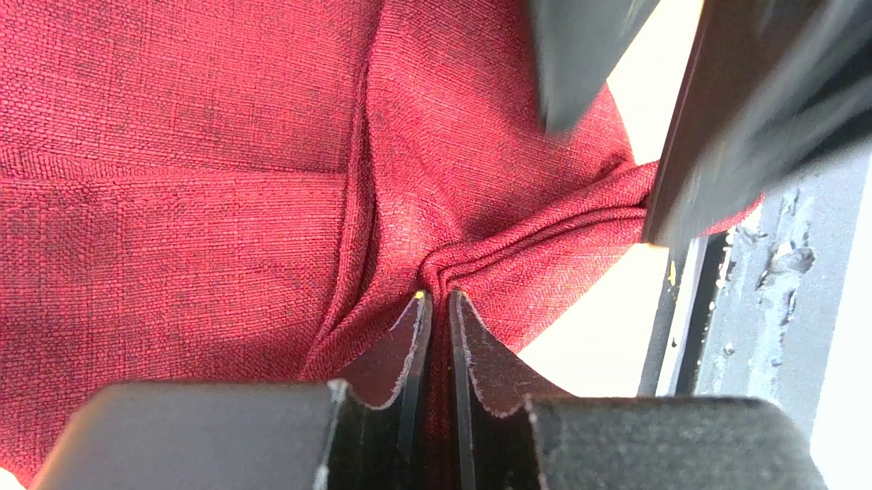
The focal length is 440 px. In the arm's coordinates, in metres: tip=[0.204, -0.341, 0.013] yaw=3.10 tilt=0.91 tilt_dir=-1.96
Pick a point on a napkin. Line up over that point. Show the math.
Napkin: at (204, 153)
Where the gripper would land: (430, 301)
Gap right in the image ≈ -0.070 m
Gap up in the image ≈ 0.046 m
Image right, in the arm's axes = (cos(yaw), sin(yaw)) = (cos(3.10), sin(3.10)) = (-0.999, 0.042)
Image up, in the arm's axes = (-sin(yaw), cos(yaw)) = (-0.042, -0.999)
Move = gap right × image right + gap up × image up = -0.070 × (-0.999, 0.042) + 0.046 × (-0.042, -0.999) = (0.068, -0.049) m
Goal = tip + move = (0.204, -0.341) + (0.068, -0.049) = (0.272, -0.390) m
Length of the move = √(0.068² + (-0.049)²) = 0.084 m
Lined up before the move (within 0.02 m)? 0.084 ≥ 0.02, so no
